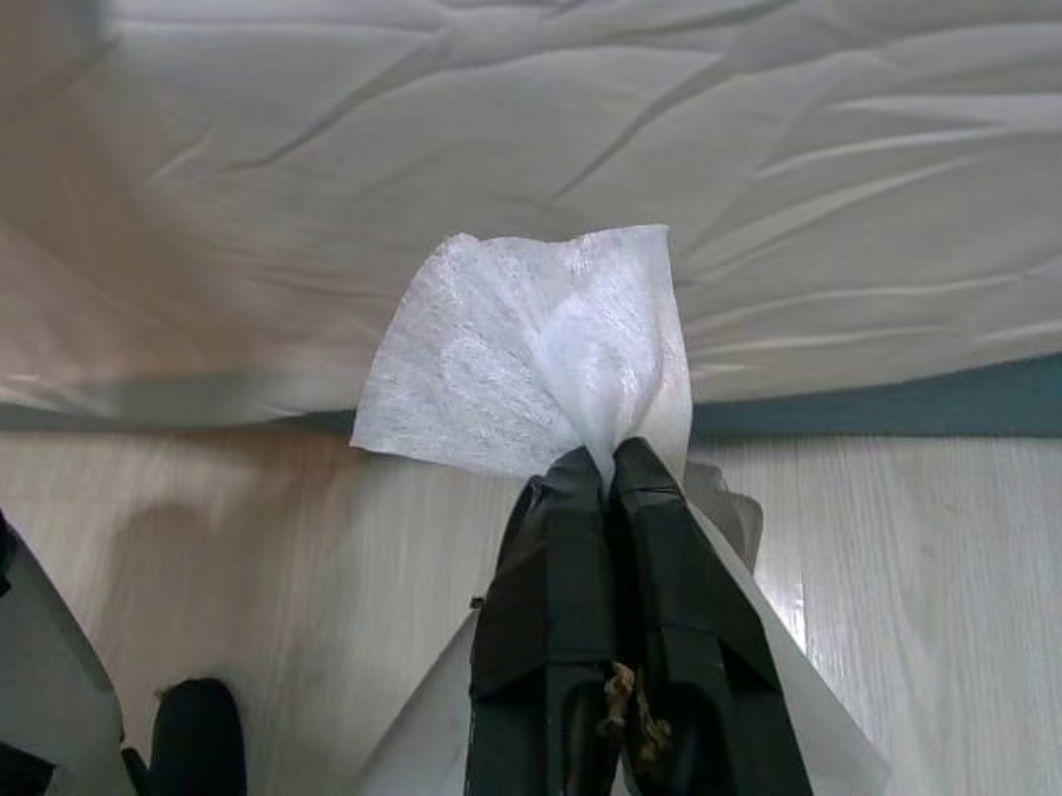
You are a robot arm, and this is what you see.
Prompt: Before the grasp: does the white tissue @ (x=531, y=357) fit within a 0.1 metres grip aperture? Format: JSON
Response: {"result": true}

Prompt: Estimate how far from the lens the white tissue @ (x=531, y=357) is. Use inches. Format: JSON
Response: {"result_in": 4.4}

